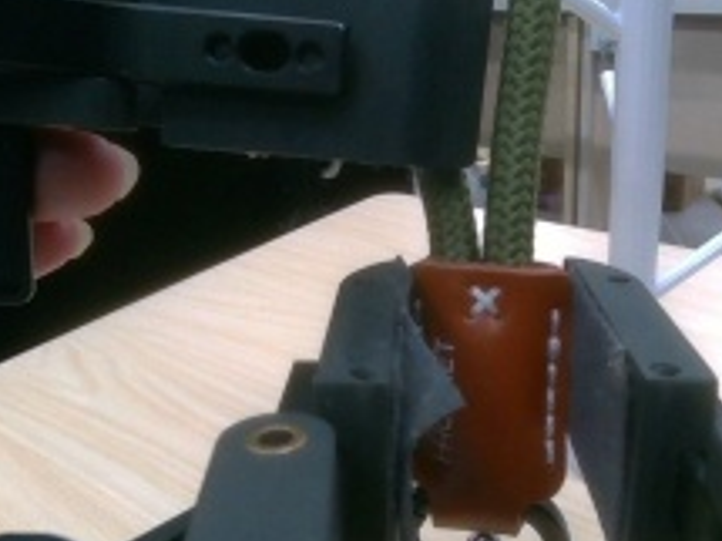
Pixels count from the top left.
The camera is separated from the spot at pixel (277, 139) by 98 mm.
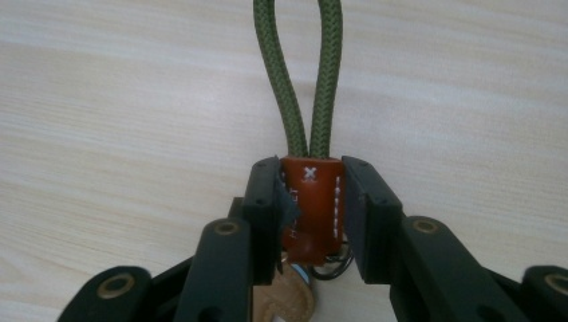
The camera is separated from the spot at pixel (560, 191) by 132 mm.
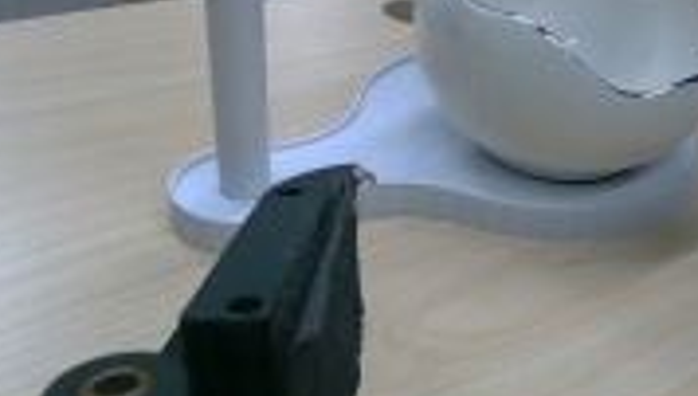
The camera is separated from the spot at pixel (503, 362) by 283 mm.
